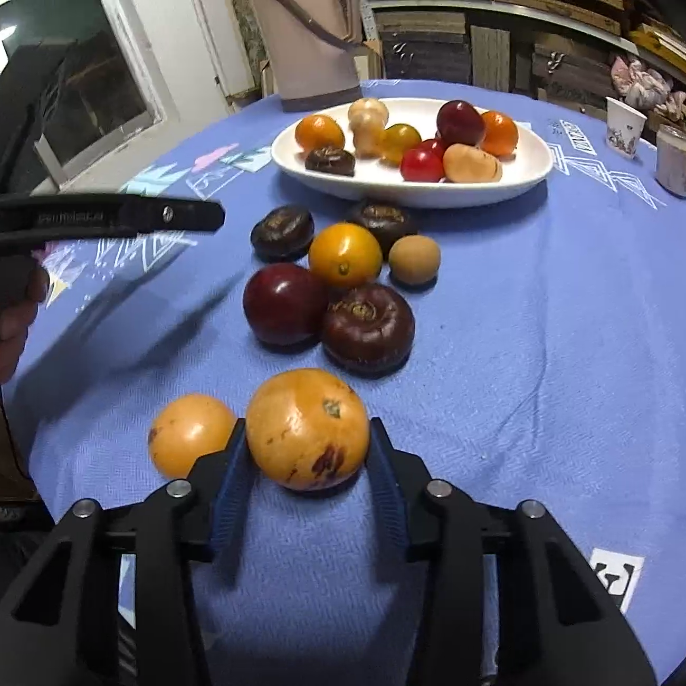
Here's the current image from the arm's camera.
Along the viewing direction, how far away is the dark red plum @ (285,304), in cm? The depth is 14.0 cm.
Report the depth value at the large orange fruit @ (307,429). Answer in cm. The camera is 9.6 cm from the large orange fruit @ (307,429).
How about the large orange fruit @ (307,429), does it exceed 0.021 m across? yes
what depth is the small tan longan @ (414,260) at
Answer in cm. The depth is 15.4 cm.
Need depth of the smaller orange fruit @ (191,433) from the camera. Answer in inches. Its depth is about 4.4 in.
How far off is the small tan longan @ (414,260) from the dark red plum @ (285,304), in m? Estimated: 0.070 m.
